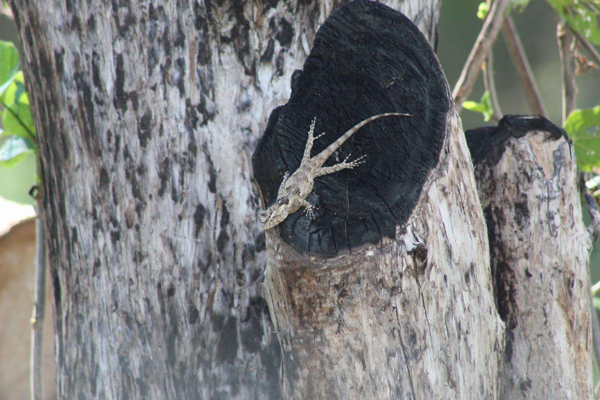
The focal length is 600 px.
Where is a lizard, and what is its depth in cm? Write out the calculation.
Pixel: (308, 174)
Opposite edges: (262, 225), (386, 112)
Apparent size = √((386 - 262)² + (225 - 112)²) = 168 px
True size ≈ 16.5 cm
Distance from the camera = focal length · true size / apparent size = 600 · 16.5 / 168 = 58.9 cm
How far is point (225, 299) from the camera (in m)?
0.69
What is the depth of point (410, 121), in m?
0.59
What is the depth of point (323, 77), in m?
0.62
